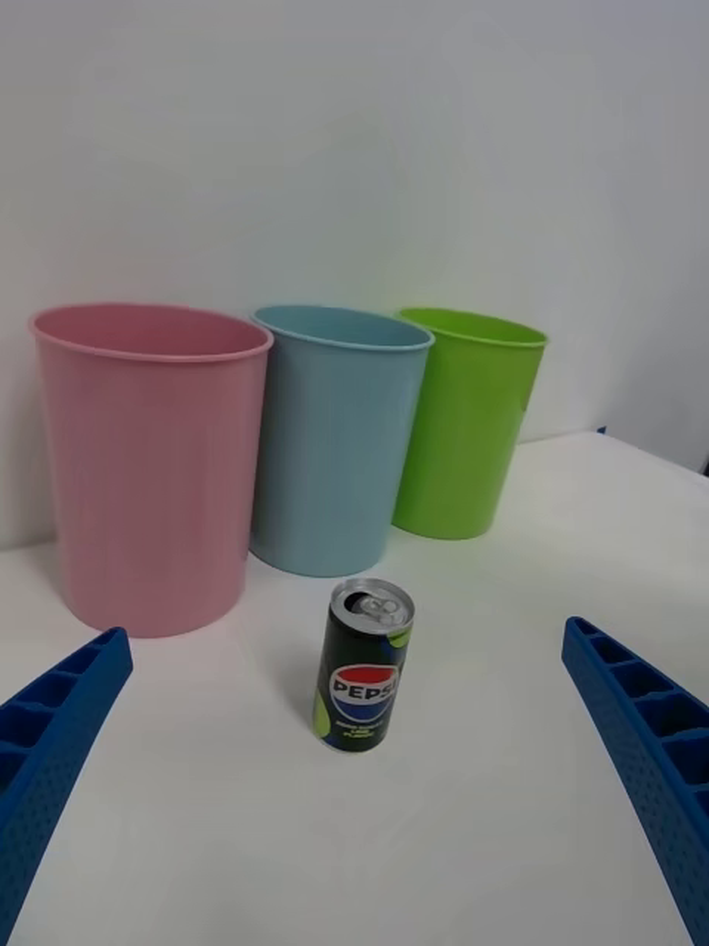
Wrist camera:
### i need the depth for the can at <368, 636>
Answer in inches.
Around 13.1 inches.

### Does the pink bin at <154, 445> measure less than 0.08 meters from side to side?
nope

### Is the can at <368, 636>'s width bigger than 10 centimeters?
nope

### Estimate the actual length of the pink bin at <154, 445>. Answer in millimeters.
265 millimeters end to end.

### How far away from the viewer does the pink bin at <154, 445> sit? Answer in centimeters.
37.3 centimeters.

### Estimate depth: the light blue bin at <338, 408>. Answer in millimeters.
About 468 millimeters from the camera.

